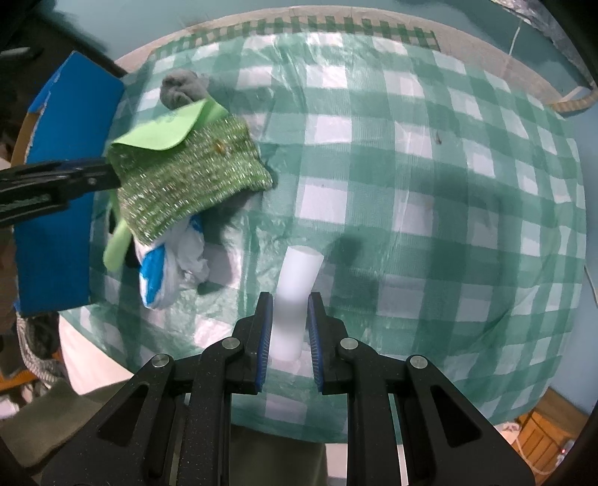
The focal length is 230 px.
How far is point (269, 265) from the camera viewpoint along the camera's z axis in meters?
0.166

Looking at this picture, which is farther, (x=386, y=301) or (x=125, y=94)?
(x=125, y=94)

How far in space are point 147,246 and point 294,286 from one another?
0.095m

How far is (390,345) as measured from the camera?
0.485 ft

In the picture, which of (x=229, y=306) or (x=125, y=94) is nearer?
(x=229, y=306)

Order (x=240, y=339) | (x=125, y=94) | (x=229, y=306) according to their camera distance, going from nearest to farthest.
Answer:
(x=240, y=339) → (x=229, y=306) → (x=125, y=94)

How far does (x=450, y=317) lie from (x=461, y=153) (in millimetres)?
132

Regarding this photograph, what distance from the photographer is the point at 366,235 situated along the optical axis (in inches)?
6.07

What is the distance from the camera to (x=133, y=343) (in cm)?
18.9

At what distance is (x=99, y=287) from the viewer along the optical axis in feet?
0.661

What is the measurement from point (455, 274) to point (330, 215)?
0.107 meters

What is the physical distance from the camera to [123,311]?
0.192 metres

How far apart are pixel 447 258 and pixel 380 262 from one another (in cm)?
5.5

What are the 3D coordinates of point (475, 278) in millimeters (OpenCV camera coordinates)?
(146, 29, 136)

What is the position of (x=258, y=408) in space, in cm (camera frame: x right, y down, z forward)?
(-2.8, 14.7, 16.4)

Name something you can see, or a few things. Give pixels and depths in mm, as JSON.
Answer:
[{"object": "green-checked table", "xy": [430, 194], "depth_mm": 146}, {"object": "white-and-blue plastic bag", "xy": [168, 269], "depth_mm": 139}, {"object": "glittery green scrub cloth", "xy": [187, 180], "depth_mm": 136}]

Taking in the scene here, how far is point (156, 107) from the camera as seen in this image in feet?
0.636

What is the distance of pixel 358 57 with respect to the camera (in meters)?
0.156
